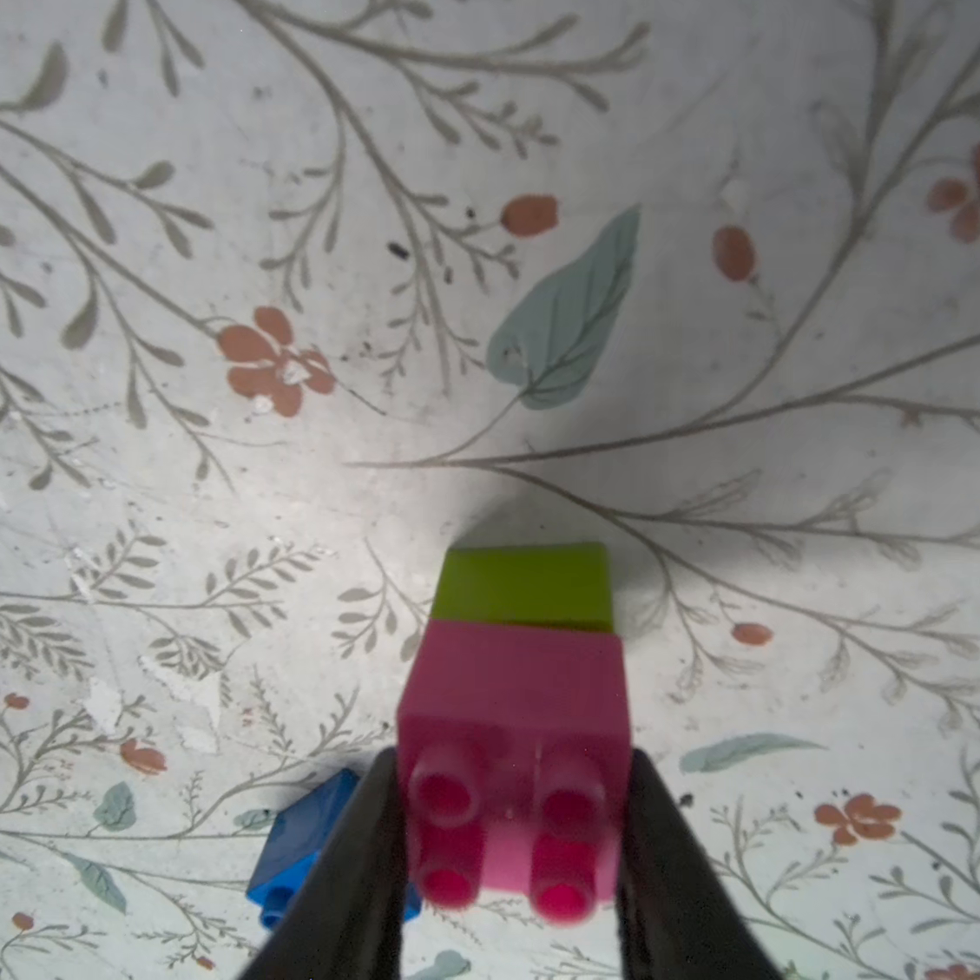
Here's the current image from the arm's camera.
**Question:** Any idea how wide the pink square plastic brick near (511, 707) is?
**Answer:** 3.1 centimeters.

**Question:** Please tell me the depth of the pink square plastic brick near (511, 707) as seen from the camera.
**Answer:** 8.0 centimeters.

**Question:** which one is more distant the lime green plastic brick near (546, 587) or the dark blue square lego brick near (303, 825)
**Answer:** The dark blue square lego brick.

